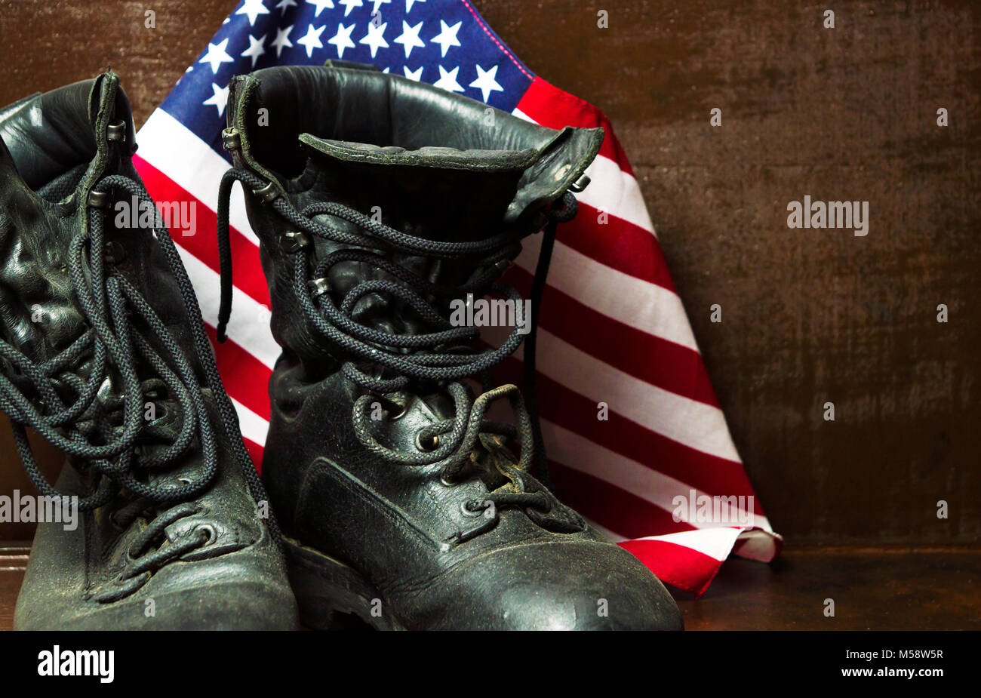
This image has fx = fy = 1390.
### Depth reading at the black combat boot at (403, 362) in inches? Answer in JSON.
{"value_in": 22.5}

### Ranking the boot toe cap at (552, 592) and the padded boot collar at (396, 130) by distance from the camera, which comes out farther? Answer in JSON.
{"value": "padded boot collar"}

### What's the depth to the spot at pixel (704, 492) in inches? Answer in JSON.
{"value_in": 29.8}

